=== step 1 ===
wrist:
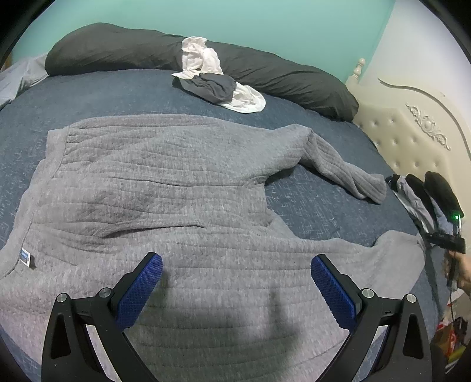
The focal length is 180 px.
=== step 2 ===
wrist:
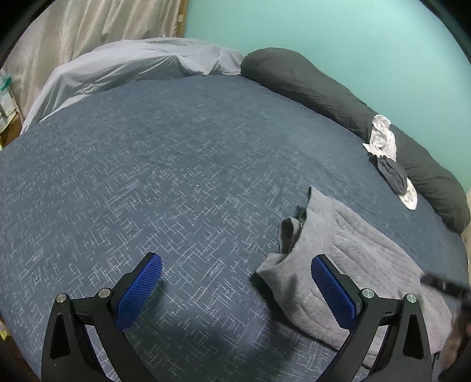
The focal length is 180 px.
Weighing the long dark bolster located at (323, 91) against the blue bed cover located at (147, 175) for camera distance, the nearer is the blue bed cover.
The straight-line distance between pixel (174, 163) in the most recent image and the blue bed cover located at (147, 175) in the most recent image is 5 cm.
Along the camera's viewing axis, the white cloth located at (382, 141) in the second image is 62 cm out.
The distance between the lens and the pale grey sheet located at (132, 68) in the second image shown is 39 cm.
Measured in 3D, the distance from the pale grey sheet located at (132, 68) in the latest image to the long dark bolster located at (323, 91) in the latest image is 80 cm.
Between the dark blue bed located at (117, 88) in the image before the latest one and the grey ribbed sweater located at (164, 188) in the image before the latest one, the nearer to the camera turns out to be the grey ribbed sweater.
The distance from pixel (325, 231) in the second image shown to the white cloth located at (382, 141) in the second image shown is 81 cm.
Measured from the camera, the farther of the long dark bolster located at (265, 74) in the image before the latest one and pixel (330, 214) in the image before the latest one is the long dark bolster located at (265, 74) in the image before the latest one.
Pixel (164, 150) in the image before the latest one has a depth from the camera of 21 cm.
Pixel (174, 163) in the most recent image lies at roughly 24 cm from the camera.
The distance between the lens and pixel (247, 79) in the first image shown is 69 cm.
